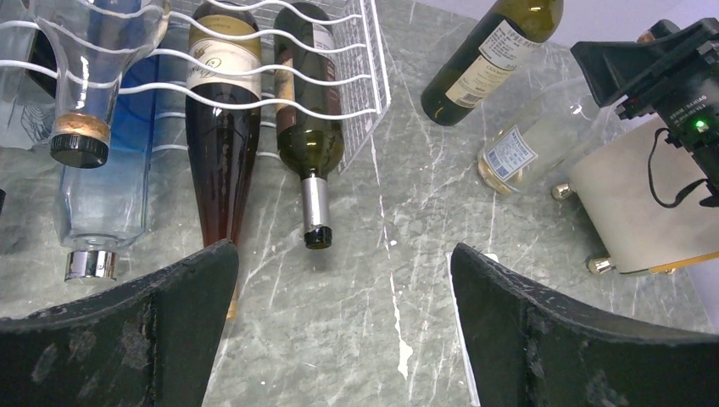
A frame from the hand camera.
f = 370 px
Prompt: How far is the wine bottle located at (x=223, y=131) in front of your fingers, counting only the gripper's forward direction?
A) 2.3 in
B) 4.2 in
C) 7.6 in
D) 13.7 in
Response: C

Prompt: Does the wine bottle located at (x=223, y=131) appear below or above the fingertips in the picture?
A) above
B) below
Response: A

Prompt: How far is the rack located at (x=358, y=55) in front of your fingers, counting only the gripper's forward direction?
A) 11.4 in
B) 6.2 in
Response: A

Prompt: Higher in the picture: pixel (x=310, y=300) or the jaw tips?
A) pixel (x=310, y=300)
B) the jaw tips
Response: B

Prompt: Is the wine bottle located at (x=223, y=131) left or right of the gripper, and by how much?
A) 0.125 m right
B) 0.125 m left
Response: B

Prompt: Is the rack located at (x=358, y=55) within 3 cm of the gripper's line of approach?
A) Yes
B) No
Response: B

